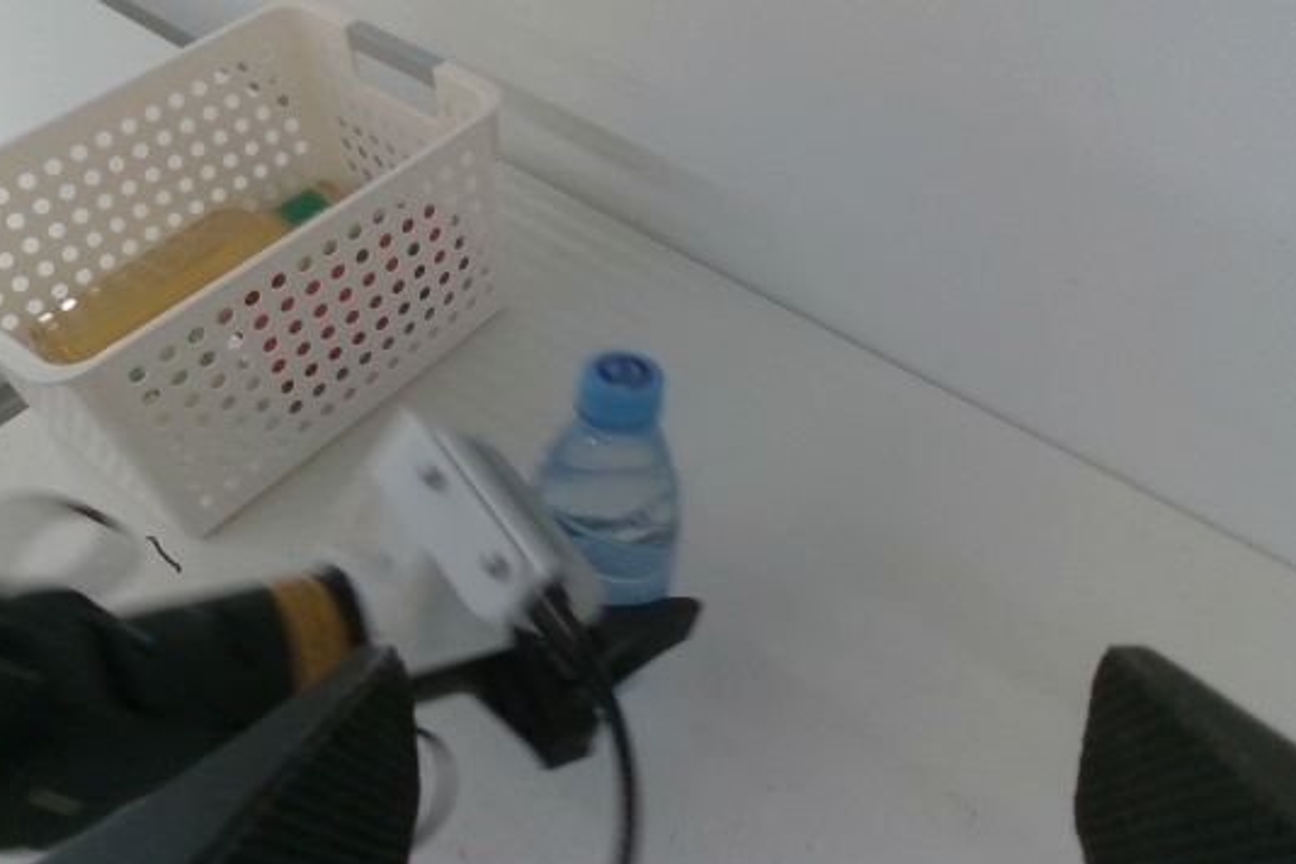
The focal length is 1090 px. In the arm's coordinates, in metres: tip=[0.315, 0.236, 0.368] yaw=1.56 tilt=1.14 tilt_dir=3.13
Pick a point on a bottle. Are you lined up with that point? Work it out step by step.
Bottle: pixel (605, 474)
Where the gripper would land if it went straight down: below the picture
Offset right in the picture ≈ -0.036 m
Offset up in the picture ≈ 0.191 m
Picture right, in the arm's axes = (cos(yaw), sin(yaw)) = (cos(1.56), sin(1.56)) = (0.011, 1.000)
Picture up, in the arm's axes = (-sin(yaw), cos(yaw)) = (-1.000, 0.011)
Move = offset right × picture right + offset up × picture up = -0.036 × (0.011, 1.000) + 0.191 × (-1.000, 0.011) = (-0.191, -0.034) m
Goal = tip + move = (0.315, 0.236) + (-0.191, -0.034) = (0.124, 0.202) m
Distance to move = √((-0.191)² + (-0.034)²) = 0.194 m
Lined up (within 0.02 m)? 0.194 ≥ 0.02, so no
